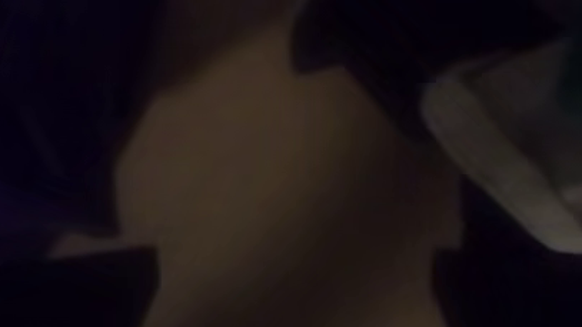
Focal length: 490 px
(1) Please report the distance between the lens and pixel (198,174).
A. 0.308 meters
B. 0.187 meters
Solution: B.
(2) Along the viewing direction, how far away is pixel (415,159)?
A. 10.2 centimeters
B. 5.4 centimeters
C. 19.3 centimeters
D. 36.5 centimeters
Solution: C.
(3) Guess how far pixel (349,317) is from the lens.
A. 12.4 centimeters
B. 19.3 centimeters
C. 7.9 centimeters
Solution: B.
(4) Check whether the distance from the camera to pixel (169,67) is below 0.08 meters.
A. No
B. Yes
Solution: A.
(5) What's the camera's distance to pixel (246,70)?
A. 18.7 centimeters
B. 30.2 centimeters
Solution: A.
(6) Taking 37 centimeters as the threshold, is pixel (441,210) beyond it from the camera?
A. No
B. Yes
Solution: A.
